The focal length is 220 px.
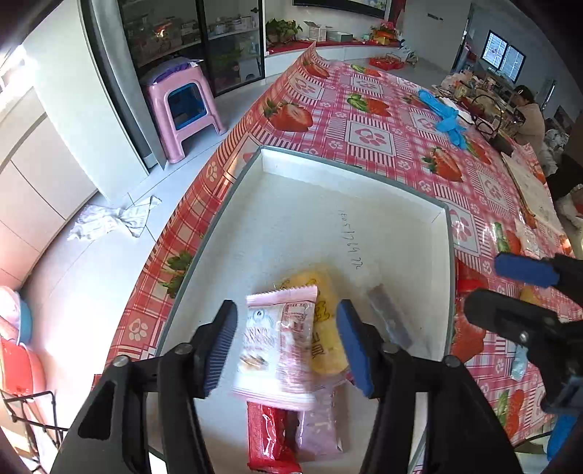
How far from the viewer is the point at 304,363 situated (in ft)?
0.41

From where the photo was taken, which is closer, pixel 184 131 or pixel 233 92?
pixel 184 131

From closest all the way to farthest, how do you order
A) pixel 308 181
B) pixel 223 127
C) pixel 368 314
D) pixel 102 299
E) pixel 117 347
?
pixel 117 347 → pixel 368 314 → pixel 308 181 → pixel 102 299 → pixel 223 127

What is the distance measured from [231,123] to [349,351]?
4.423ft

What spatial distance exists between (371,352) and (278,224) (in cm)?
15.0

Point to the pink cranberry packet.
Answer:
(277, 346)

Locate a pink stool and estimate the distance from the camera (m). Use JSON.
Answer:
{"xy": [182, 106], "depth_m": 0.923}

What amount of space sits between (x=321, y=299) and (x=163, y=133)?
1104 millimetres

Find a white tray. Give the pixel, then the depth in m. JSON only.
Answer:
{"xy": [364, 226], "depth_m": 0.206}

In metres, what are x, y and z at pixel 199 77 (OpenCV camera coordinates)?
(-0.413, -0.807, 0.768)

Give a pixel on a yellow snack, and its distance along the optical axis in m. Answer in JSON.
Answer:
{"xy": [326, 328], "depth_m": 0.141}

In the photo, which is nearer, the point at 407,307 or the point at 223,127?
the point at 407,307

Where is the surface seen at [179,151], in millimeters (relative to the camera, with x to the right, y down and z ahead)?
(-545, -495, 973)

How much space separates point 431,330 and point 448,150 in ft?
1.04

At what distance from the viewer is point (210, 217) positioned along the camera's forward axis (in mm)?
194

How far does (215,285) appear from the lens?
0.569 feet

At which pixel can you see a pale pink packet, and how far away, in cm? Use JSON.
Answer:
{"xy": [323, 427], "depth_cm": 11.9}

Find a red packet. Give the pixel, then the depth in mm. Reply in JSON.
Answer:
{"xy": [270, 441], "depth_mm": 110}

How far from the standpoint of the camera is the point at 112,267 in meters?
0.75

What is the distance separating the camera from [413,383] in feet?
0.17

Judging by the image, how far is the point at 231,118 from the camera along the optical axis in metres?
1.15

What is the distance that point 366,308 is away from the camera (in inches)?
6.77

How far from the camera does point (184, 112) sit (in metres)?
0.96
